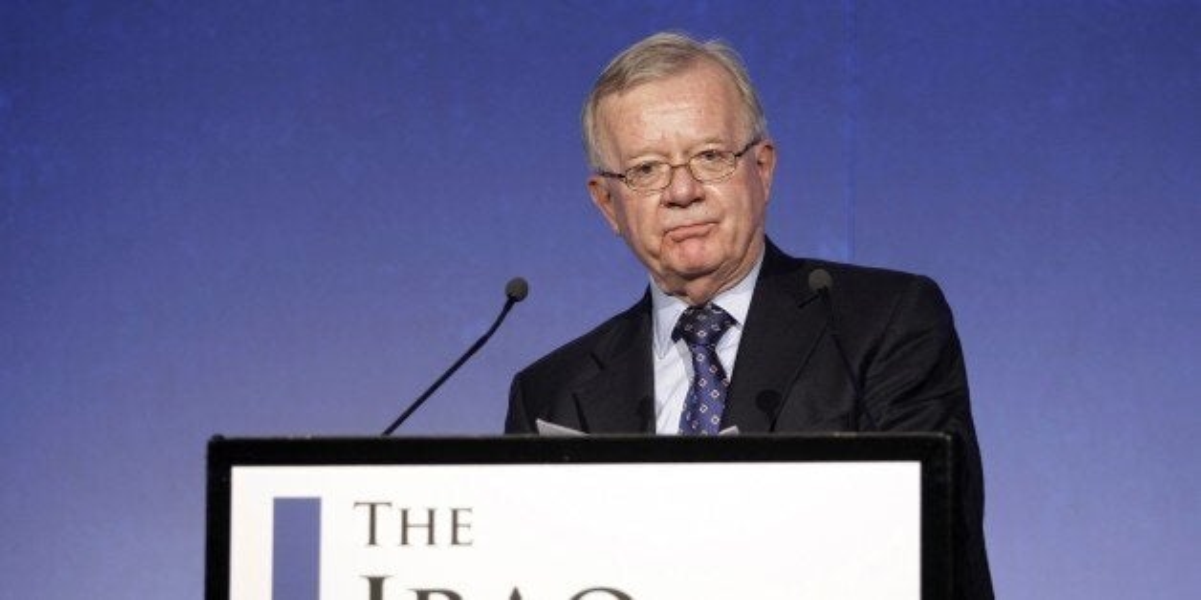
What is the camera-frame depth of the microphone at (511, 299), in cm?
560.2
